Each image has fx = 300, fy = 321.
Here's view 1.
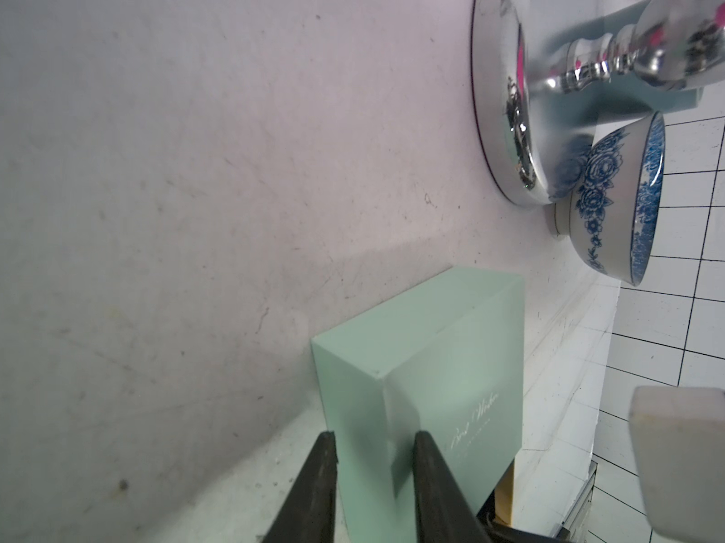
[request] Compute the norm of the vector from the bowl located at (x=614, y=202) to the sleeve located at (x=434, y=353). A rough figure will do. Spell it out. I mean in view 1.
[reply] One hundred ninety-three millimetres
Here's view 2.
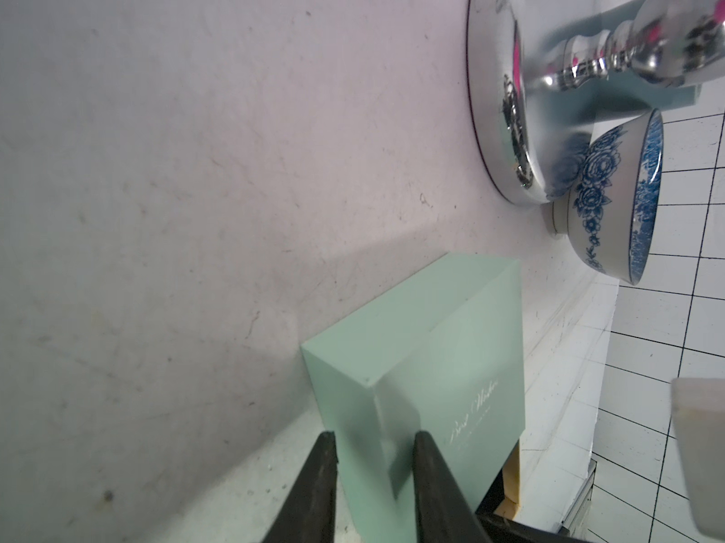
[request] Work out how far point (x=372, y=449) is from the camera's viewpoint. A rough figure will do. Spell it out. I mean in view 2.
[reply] Eighty-eight millimetres
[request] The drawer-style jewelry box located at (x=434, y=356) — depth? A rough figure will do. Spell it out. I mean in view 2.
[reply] Ninety-five millimetres
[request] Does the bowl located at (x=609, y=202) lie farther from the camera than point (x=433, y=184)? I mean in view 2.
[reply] Yes
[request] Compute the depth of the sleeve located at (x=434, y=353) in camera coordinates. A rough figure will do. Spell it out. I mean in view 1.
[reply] Ninety-five millimetres
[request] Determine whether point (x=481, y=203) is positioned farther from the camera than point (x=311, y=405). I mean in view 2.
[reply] Yes
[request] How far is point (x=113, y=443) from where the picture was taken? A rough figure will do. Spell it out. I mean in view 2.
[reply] Seventy-one millimetres
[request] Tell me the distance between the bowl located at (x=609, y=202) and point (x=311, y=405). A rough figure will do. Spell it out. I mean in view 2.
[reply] Two hundred twenty-two millimetres
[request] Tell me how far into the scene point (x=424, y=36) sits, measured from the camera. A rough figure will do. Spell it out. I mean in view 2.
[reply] One hundred twenty-six millimetres
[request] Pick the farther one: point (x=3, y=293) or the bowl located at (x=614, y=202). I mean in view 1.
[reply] The bowl located at (x=614, y=202)
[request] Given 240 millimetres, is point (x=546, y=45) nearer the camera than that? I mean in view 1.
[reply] Yes
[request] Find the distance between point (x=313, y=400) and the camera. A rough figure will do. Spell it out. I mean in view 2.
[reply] One hundred ten millimetres
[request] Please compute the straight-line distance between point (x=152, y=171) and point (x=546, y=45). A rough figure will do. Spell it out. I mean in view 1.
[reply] Two hundred eleven millimetres
